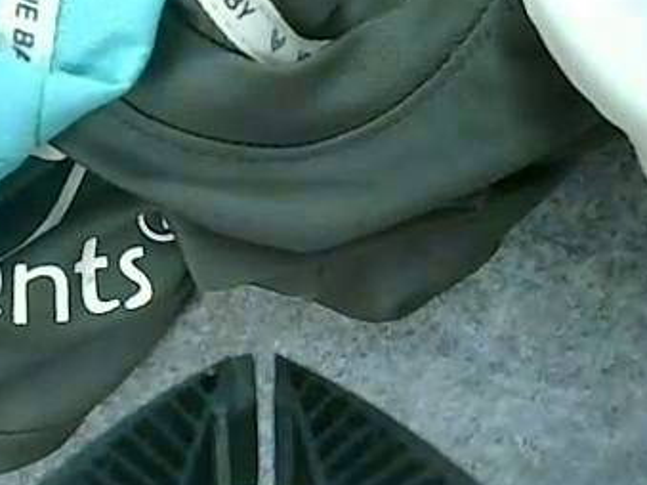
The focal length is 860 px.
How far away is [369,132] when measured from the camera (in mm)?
172

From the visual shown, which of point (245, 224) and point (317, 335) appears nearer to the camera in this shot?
point (245, 224)

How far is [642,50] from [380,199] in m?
0.055

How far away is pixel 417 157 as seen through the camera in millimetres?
174

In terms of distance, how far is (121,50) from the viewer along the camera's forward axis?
139 mm

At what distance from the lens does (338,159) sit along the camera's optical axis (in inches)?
6.73

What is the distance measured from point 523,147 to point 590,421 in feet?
0.275

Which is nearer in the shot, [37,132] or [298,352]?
[37,132]

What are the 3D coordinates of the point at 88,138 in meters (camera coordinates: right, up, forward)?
(-0.042, 0.019, 0.153)

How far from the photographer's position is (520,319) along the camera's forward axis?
0.714 feet

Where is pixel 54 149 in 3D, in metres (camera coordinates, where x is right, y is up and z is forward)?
(-0.050, 0.017, 0.160)

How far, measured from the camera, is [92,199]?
0.179 m

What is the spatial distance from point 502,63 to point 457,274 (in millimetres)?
49

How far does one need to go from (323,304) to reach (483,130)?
55 millimetres

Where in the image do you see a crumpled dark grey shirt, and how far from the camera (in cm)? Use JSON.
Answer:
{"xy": [344, 138], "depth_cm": 17.1}

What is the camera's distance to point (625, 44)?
0.495 feet

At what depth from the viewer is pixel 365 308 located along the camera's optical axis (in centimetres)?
19.7
